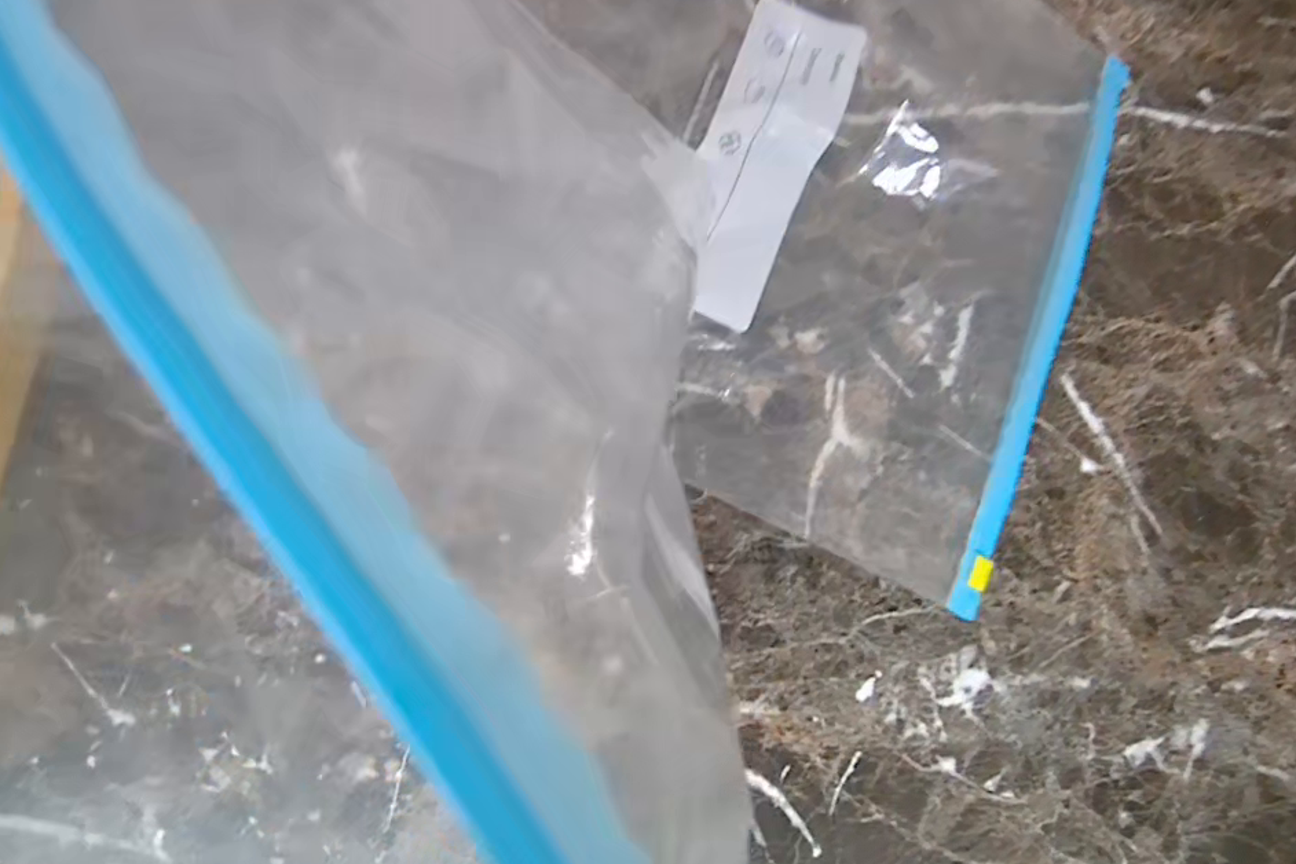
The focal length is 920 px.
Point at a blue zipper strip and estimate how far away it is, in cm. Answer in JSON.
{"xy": [1064, 270], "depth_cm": 44.0}
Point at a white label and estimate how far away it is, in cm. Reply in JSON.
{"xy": [779, 114], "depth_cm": 41.9}
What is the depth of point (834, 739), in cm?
40.4
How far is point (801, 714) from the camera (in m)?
0.403
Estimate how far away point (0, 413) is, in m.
0.333
